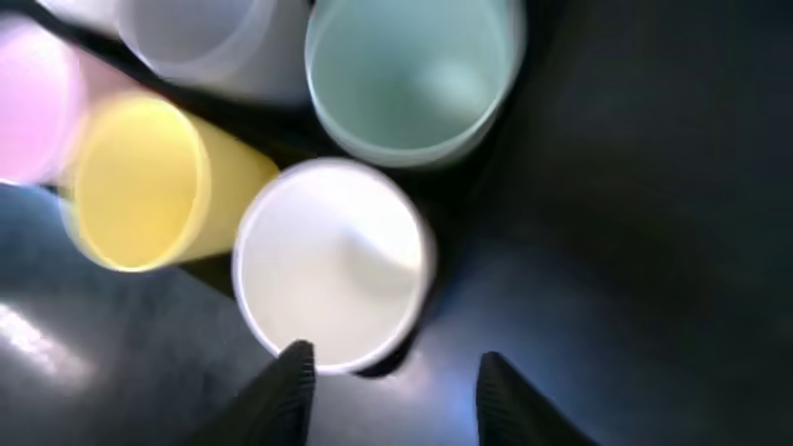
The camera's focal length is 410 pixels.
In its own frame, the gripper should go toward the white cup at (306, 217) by four centimetres left and one centimetre up.
